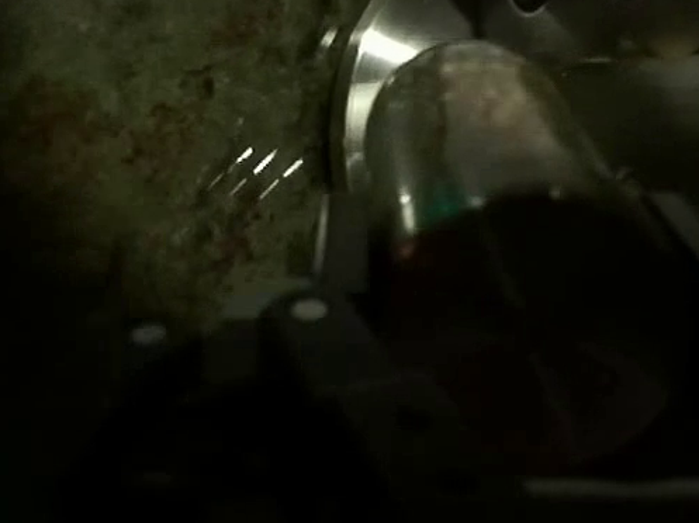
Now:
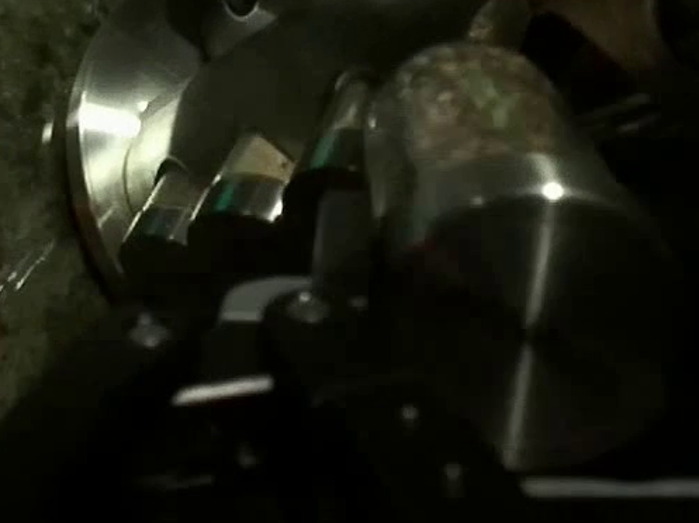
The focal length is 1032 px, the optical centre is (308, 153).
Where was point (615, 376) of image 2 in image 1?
moved
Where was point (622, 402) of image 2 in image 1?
moved
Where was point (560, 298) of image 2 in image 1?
moved
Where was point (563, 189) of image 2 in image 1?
moved
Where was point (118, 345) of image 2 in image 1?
on the gripper
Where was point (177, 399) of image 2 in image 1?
on the gripper
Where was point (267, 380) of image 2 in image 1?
on the gripper
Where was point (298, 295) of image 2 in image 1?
on the gripper
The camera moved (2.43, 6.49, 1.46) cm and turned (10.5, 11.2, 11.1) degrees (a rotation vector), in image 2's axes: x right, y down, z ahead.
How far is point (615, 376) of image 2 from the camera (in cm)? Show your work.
Same point in image 1: it moved, so can't triangulate
Estimated depth: about 14.4 cm
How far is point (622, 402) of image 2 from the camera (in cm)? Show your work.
Same point in image 1: it moved, so can't triangulate
Estimated depth: about 14.5 cm
